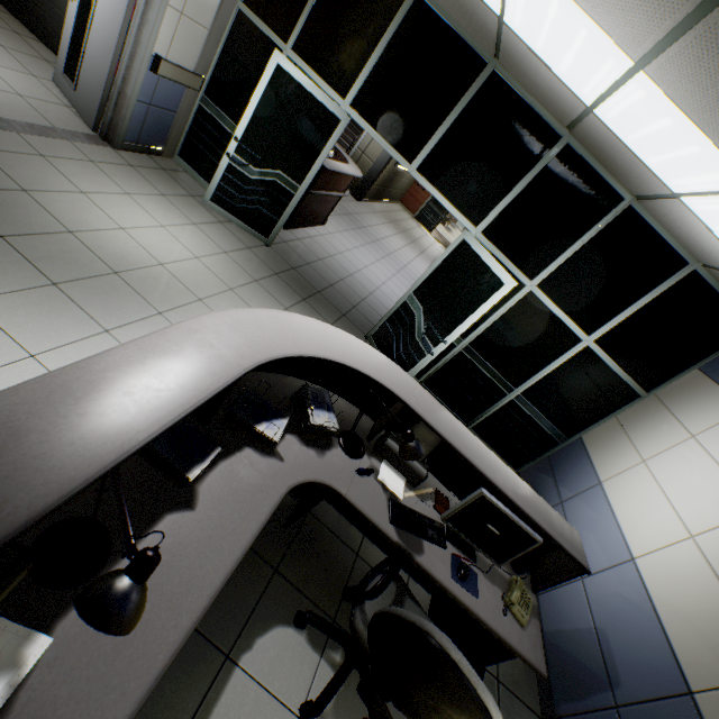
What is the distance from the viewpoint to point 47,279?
8.56 feet

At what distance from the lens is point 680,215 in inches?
125

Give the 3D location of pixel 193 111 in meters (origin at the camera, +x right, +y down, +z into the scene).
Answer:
(-2.20, -3.29, 4.78)

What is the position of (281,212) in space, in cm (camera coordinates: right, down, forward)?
(-107, -201, 494)

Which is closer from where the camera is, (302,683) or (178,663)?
(178,663)

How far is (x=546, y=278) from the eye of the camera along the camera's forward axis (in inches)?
170

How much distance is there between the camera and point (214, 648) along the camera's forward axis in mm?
1835

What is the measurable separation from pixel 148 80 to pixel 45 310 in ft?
10.6

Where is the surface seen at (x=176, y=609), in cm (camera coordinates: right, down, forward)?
(-61, 84, 121)

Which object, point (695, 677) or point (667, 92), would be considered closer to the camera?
point (667, 92)

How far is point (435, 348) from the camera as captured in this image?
441 cm

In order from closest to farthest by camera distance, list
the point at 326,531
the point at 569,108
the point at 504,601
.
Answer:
the point at 504,601 → the point at 326,531 → the point at 569,108

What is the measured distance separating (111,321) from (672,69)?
376cm

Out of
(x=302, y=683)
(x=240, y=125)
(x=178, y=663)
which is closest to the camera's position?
(x=178, y=663)

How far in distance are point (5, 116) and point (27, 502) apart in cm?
460

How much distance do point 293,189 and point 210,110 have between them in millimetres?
1496

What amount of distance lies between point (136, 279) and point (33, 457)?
273cm

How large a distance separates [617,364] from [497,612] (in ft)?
11.8

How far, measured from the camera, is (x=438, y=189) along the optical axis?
169 inches

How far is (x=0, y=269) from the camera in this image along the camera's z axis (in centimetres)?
243

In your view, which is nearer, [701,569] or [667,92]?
[667,92]

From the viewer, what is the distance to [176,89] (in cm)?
439

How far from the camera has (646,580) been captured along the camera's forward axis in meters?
2.99
